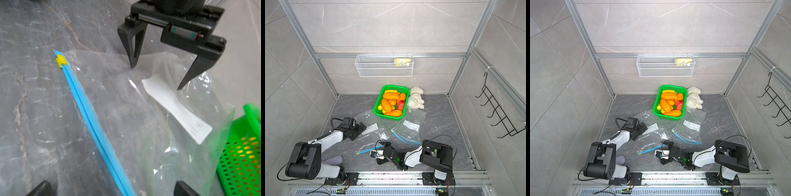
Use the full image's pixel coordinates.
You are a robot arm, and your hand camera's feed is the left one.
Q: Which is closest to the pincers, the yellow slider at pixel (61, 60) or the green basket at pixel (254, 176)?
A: the yellow slider
